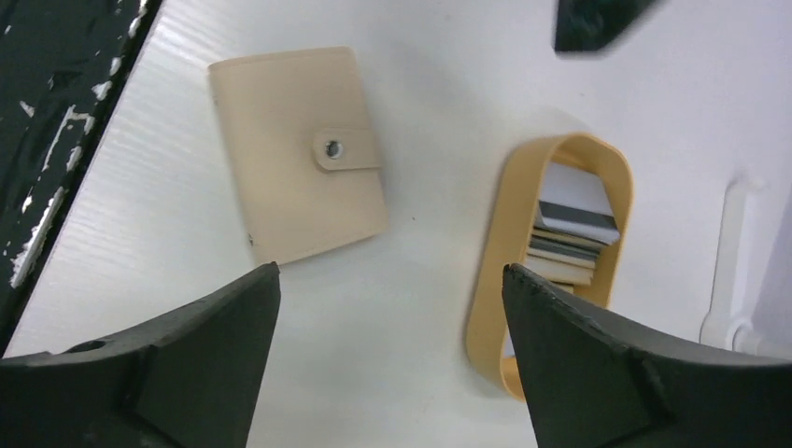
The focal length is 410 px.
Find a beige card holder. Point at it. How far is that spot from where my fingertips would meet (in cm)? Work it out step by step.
Where the fingertips would meet: at (389, 271), depth ≈ 15.0 cm
Beige card holder: at (289, 100), depth ≈ 20.4 cm
Ahead = object depth - fingertip depth = 20.4 - 15.0 = 5.4 cm
Right of the fingertips ≈ -5.1 cm
Down from the fingertips ≈ -8.0 cm
Straight-line distance = √(ahead² + right² + down²) = √(5.4² + (-5.1)² + (-8.0)²) = 10.9 cm
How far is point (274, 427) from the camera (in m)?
0.238
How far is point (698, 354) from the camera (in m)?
0.068
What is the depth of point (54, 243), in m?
0.182
